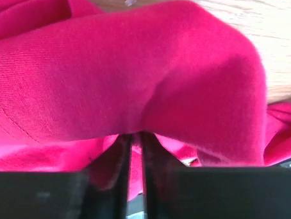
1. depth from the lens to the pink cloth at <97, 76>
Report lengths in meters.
Roughly 0.091 meters from the viewpoint.
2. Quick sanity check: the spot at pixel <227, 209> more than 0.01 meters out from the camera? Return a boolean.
true
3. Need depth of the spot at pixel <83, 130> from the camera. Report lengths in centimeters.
It's about 10.4 centimeters away.
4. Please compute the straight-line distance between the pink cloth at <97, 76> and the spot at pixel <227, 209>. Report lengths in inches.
Straight line: 2.8 inches.
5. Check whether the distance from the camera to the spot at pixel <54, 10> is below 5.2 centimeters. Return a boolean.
false
